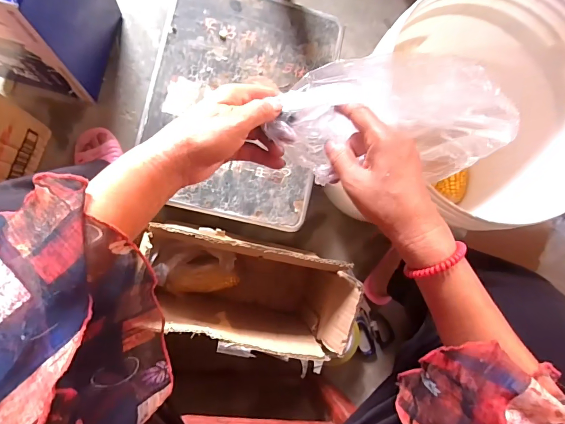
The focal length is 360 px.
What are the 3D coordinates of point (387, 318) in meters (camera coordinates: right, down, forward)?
(0.219, 0.221, 0.761)

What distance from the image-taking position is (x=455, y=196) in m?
0.64

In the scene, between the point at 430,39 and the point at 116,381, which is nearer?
the point at 116,381

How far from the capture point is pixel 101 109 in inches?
27.48

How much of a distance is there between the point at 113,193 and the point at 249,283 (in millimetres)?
555

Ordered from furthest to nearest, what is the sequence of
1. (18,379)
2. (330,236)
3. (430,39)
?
(330,236), (430,39), (18,379)

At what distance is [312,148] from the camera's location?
355mm

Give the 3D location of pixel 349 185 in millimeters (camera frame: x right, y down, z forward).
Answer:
(55, -22, 301)

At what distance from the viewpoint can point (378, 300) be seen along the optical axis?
28.86 inches

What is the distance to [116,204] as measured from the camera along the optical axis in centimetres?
24.7

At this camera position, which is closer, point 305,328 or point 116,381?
point 116,381

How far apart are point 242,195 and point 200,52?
0.26 m

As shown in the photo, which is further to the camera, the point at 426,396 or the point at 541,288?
the point at 541,288

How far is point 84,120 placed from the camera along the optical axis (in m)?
0.69

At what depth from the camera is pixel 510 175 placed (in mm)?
583

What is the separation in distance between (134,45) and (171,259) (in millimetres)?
444

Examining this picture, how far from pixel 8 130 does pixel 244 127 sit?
47.3 cm

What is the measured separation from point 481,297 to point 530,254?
0.46 meters

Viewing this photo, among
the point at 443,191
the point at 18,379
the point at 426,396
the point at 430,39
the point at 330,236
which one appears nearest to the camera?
the point at 18,379

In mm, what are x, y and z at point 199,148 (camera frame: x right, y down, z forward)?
(-61, -47, 268)

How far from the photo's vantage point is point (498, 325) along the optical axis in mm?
280

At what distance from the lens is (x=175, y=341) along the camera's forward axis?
0.68m

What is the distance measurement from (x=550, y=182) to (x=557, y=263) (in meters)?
0.15
